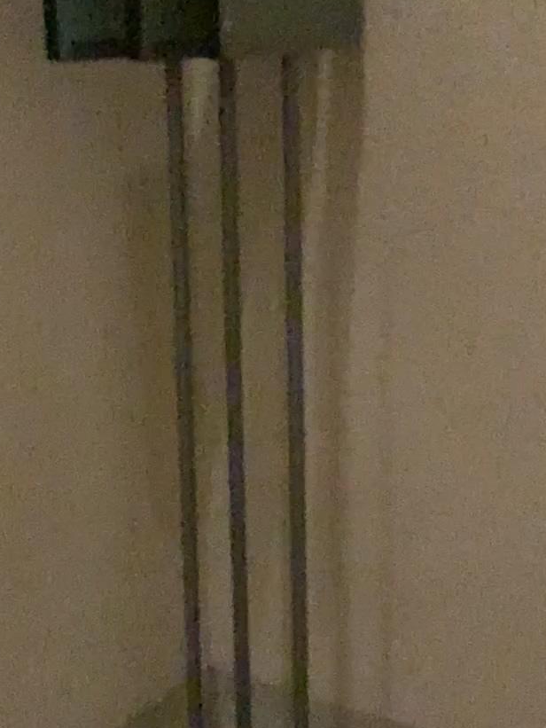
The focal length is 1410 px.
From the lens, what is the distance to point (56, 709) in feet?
7.14

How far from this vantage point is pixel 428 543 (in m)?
2.19

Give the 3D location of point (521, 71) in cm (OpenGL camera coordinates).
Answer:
(34, 40, -193)

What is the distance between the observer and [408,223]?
2078mm

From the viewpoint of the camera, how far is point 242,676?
7.92ft

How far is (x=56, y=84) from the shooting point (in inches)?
78.9

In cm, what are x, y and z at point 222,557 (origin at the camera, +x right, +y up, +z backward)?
(-8, -32, -234)

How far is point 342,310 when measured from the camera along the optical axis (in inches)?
85.4

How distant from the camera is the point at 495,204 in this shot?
2.00 metres

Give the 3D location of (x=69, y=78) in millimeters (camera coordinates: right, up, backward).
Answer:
(-289, 406, -1998)

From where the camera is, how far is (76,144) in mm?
2031

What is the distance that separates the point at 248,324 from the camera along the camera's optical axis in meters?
2.23
